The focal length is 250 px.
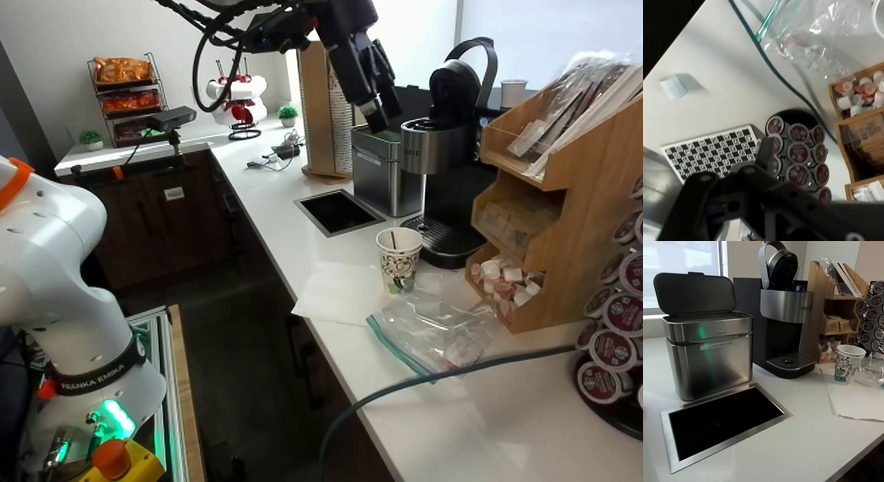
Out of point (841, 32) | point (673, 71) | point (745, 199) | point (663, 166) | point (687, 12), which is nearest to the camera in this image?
point (745, 199)

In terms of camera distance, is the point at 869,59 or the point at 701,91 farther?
the point at 701,91

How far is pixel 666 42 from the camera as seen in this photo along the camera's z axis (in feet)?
5.073

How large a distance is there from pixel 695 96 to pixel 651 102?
0.125 meters

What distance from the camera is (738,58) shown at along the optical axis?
0.540 metres

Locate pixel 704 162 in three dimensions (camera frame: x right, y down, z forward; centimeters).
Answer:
(-17.7, 12.6, 76.8)

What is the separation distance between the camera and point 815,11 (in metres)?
0.450

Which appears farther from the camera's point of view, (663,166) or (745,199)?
(663,166)

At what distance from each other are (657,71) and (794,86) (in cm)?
31.7

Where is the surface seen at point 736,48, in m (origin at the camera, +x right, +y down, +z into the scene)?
(-0.056, -0.151, 0.525)

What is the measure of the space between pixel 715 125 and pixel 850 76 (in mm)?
380

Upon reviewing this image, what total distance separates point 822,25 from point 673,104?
1.378ft

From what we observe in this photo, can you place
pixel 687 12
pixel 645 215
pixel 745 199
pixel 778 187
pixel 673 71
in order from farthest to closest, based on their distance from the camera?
pixel 687 12 → pixel 645 215 → pixel 673 71 → pixel 745 199 → pixel 778 187

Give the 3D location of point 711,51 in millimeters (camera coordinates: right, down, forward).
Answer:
(-108, -147, 538)

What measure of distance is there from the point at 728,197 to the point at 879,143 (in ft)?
1.241

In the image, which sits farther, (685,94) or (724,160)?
(724,160)

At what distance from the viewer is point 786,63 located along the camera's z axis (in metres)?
0.529

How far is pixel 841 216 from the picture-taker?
0.081m

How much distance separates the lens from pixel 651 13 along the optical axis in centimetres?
143.9

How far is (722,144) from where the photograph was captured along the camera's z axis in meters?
0.723

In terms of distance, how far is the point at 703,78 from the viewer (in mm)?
589

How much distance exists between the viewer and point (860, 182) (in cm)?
34.9

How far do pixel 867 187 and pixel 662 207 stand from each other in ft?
3.269
